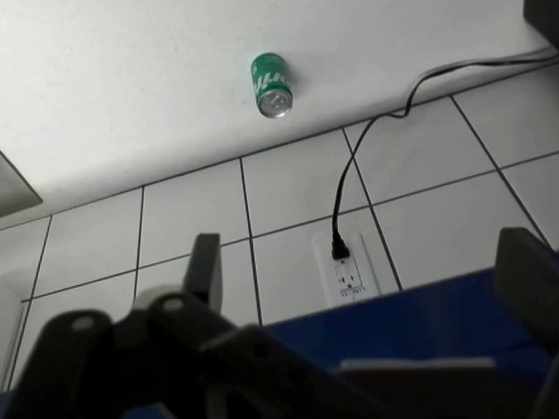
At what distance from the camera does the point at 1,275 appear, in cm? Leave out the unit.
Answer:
94.0
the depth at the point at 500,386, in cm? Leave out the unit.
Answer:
9.1
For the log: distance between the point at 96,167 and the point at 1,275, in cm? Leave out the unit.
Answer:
26.6
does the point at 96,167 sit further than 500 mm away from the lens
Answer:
Yep
